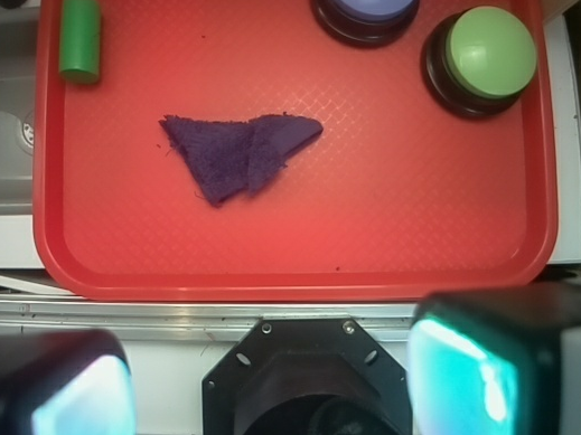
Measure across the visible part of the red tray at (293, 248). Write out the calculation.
Physical size ≈ 44.1 cm
Opposite edges: (36, 124), (552, 124)
Apparent size = 552 - 36 = 516 px
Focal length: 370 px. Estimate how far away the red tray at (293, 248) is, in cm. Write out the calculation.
Distance = focal length · physical size / apparent size = 370 · 44.1 / 516 = 31.6 cm
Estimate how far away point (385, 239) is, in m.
0.310
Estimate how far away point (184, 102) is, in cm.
31.2
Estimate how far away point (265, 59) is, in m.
0.314
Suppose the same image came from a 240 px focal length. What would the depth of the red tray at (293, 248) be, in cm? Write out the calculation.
Distance = focal length · physical size / apparent size = 240 · 44.1 / 516 = 20.5 cm
